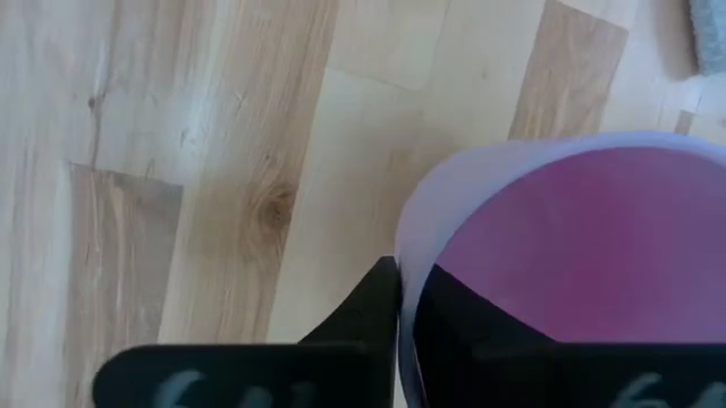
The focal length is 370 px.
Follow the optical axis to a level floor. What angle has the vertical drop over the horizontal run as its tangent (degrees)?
76
